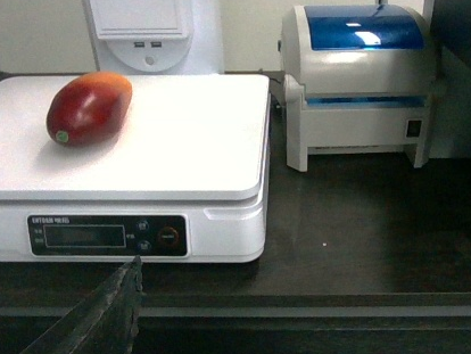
- the mango approach depth from the fingertips: 11.5 inches
- lateral correction for the mango: 7.1 inches to the left
